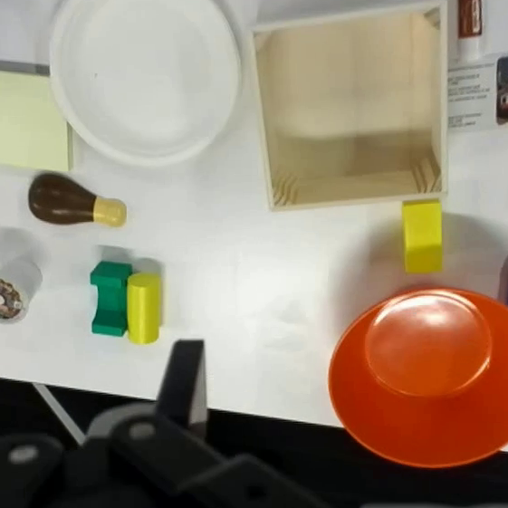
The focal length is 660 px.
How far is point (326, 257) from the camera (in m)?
0.59
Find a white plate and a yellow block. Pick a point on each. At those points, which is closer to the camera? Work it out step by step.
White plate: at (146, 57), depth ≈ 52.9 cm
Yellow block: at (142, 281), depth ≈ 59.8 cm
Depths: 52.9 < 59.8
Closer to the camera: white plate
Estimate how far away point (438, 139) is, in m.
0.49
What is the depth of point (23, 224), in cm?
61.5
